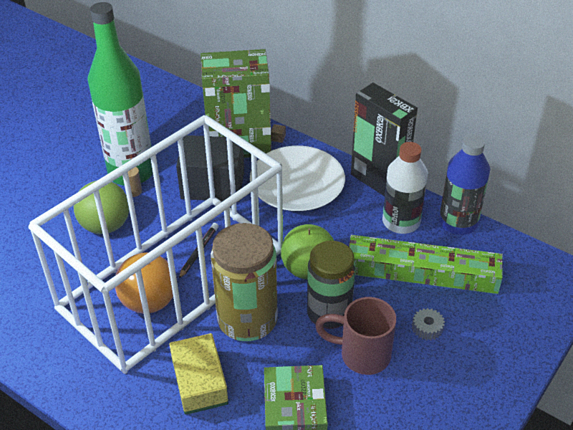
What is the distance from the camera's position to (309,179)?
1369 mm

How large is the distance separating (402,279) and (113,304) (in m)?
0.408

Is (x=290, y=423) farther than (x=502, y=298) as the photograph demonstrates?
No

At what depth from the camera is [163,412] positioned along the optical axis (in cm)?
107.8

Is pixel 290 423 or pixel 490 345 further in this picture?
pixel 490 345

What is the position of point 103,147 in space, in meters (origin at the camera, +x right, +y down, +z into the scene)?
(-0.284, -0.104, 1.332)

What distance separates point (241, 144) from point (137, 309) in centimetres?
26.5

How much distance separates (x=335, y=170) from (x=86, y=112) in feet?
1.510

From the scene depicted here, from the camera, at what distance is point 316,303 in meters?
1.133

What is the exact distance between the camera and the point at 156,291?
3.744 feet

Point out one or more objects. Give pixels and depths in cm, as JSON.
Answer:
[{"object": "mug", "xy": [366, 323], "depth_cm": 114.0}, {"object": "gear", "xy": [430, 328], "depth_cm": 114.7}]

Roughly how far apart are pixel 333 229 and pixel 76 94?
55.9cm

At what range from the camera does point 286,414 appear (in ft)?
3.422

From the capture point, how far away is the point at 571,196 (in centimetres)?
159.7

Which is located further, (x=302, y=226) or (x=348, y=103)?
(x=348, y=103)

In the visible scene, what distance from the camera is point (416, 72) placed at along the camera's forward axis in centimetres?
164.0

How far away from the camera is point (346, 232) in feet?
4.243

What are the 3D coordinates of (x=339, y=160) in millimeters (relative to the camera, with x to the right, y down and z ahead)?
(87, -89, 1406)
